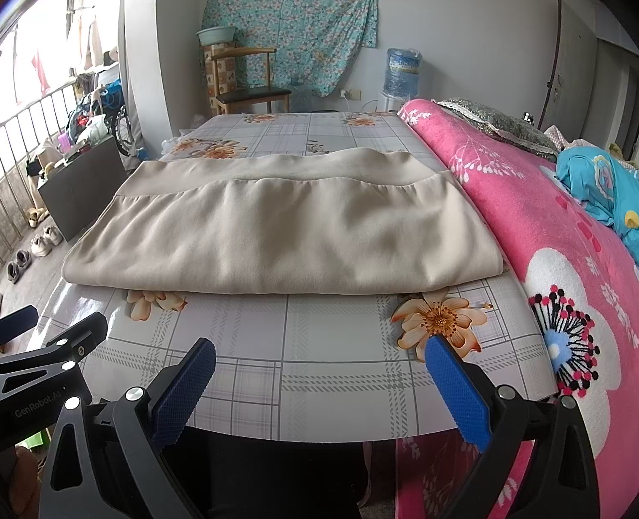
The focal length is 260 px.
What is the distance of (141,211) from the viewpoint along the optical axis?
0.275m

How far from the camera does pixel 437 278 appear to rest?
22.5 cm

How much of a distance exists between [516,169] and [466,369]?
0.555 meters

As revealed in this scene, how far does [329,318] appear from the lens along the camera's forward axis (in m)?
0.215

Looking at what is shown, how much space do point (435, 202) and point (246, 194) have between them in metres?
0.225

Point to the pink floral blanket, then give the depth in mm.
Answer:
(532, 225), 269 mm

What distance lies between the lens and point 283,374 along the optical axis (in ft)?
0.588

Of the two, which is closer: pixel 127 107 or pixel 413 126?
pixel 413 126

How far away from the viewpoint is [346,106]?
181.7 centimetres

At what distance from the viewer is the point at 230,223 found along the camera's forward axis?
0.236 meters

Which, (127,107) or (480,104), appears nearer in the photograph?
(480,104)

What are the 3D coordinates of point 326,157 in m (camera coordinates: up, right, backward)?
(0.140, 0.009, -0.339)

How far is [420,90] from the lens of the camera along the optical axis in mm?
1653

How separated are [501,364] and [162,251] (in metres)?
0.335

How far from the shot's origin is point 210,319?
0.688ft

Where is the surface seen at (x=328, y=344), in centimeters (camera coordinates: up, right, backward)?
(-6.7, 0.7, -19.8)

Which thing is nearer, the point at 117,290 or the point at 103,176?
the point at 117,290

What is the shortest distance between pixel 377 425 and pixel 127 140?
2.353 m
